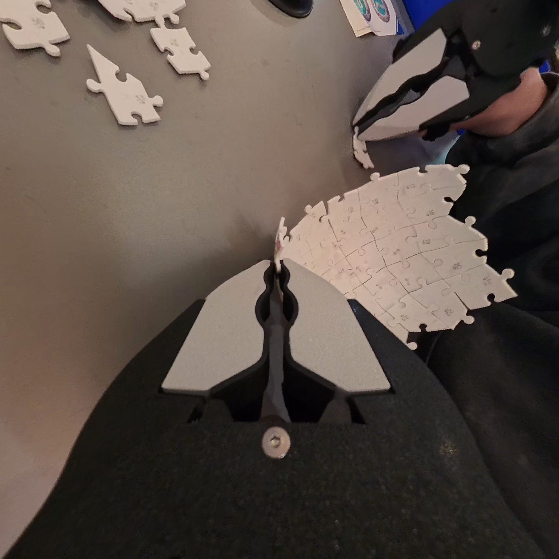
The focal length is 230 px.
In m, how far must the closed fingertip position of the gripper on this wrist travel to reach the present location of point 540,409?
0.290

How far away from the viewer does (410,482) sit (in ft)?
0.143

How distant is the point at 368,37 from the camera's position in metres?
0.297

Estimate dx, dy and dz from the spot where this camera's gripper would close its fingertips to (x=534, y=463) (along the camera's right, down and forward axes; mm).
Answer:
(219, 167, 57)

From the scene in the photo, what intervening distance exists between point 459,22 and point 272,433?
1.076ft

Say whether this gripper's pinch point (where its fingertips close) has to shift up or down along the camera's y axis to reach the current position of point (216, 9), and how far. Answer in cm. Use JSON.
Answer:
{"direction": "up", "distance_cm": 19.6}

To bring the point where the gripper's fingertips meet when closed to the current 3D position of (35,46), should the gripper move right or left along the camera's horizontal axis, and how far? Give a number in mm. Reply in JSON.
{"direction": "left", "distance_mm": 119}

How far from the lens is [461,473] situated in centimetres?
4.8

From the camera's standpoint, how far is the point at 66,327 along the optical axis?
0.359 ft

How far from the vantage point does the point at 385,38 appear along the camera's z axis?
32.1cm

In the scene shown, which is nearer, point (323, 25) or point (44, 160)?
point (44, 160)

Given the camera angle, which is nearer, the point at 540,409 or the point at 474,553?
the point at 474,553

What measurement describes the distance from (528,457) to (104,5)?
17.57 inches

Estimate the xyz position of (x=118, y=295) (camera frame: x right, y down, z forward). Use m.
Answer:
(-0.084, 0.009, 0.122)

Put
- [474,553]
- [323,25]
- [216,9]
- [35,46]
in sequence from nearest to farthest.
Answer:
[474,553], [35,46], [216,9], [323,25]

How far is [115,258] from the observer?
12.3cm

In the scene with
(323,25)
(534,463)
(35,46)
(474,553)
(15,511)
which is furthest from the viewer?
(323,25)

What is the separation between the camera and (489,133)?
0.859 ft

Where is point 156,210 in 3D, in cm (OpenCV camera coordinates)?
(-7.2, -4.0, 13.8)

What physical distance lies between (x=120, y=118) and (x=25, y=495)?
0.595 feet

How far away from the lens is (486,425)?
0.227 meters

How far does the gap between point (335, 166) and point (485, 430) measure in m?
0.293

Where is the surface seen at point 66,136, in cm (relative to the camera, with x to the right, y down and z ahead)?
(-10.8, -7.2, 11.9)

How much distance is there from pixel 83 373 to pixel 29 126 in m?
0.120

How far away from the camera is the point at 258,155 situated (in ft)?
0.598

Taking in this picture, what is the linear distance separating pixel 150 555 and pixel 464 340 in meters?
0.366

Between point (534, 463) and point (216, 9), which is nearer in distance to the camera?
point (216, 9)
